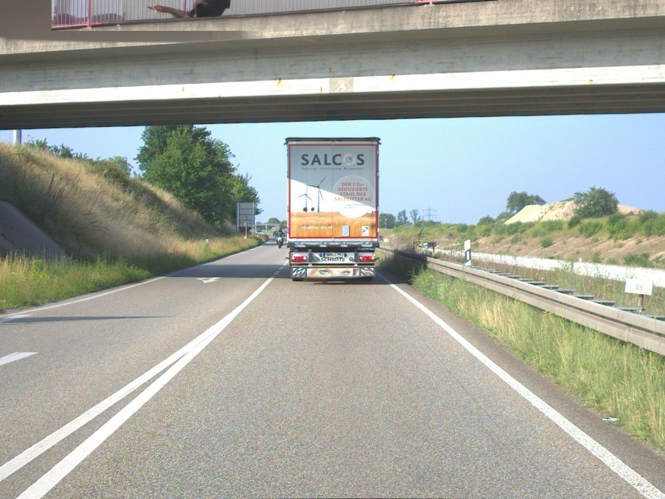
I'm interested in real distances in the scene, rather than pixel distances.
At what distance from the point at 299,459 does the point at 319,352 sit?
845 cm

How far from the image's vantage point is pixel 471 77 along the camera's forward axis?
3361 centimetres

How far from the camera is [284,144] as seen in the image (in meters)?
38.8

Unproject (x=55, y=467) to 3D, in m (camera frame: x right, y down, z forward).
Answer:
(-1.78, 1.38, 9.16)

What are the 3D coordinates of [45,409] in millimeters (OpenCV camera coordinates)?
(-2437, 1349, 12130)

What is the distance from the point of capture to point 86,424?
11203mm

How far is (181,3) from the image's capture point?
36.5 metres

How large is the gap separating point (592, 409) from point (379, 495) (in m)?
4.62

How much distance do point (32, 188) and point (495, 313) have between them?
39649 mm

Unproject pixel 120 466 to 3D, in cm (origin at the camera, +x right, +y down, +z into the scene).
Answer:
(-136, 138, 915)

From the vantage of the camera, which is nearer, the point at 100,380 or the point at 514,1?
the point at 100,380

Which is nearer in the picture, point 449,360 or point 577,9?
point 449,360

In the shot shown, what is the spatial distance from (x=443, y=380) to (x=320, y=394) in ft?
6.44

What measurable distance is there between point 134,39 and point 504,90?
32.6ft

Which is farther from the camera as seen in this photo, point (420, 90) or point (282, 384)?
point (420, 90)

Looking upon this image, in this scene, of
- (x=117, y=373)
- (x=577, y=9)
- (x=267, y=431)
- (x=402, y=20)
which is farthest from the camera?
(x=402, y=20)

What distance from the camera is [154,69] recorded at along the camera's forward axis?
38.2 metres

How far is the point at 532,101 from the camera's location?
37896mm

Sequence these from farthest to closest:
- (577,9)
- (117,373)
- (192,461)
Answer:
(577,9), (117,373), (192,461)

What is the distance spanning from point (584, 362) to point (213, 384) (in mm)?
3706

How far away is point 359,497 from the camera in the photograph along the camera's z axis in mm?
8204

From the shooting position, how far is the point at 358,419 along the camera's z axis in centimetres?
1170

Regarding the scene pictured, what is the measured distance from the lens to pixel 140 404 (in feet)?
40.5
